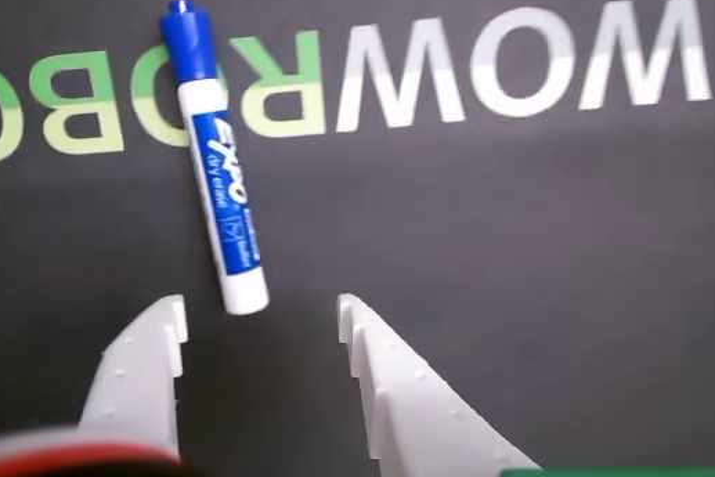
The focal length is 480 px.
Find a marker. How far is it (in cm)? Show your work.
Position in the image: (186, 25)
Endpoints: (193, 161), (236, 151)
Size in the image = √((236 − 193)² + (161 − 151)²) = 44 px
True size ≈ 1.7 cm
Distance from the camera = focal length × true size / size in the image = 480 × 1.7 / 44 = 18.5 cm
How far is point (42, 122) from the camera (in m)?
0.197
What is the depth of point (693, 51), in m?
0.181
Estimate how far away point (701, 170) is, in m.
0.192
